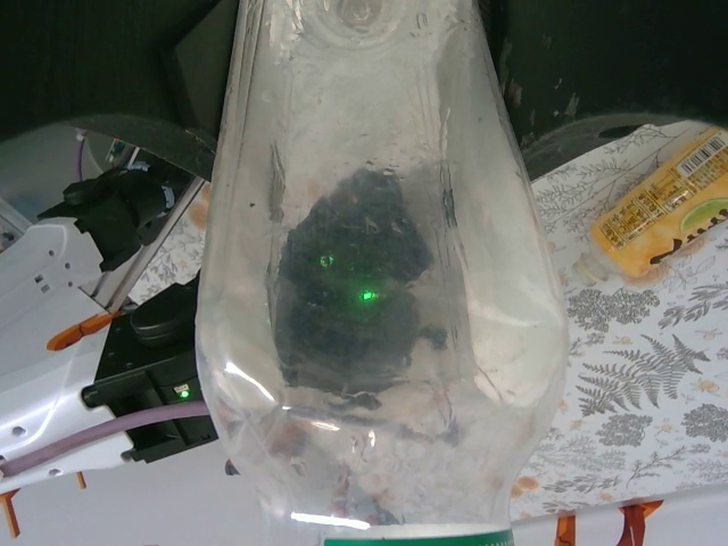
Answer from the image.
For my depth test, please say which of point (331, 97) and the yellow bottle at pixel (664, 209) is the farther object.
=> yellow bottle at pixel (664, 209)
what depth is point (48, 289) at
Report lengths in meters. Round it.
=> 0.40
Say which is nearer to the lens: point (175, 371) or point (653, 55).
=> point (653, 55)
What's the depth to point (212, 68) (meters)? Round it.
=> 0.07
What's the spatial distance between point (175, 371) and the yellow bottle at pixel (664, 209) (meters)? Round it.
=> 0.36
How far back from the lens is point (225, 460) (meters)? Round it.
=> 0.77
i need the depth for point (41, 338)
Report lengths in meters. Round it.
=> 0.68
